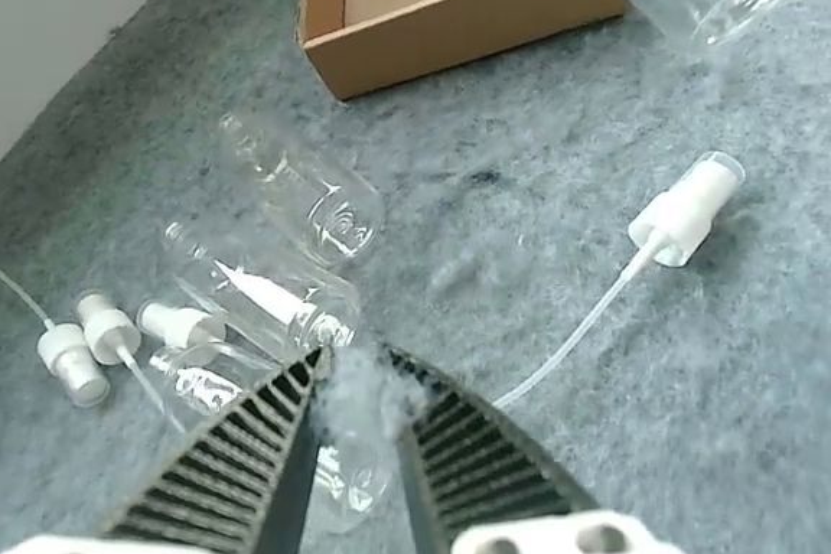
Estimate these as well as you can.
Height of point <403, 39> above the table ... 1.1 in.
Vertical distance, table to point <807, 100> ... 0.0 in.
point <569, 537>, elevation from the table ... 5.8 in.
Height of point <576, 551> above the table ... 5.8 in.
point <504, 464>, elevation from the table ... 5.3 in.
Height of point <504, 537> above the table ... 5.8 in.
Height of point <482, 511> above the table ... 5.5 in.
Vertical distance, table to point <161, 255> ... 0.0 in.
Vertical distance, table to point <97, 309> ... 0.6 in.
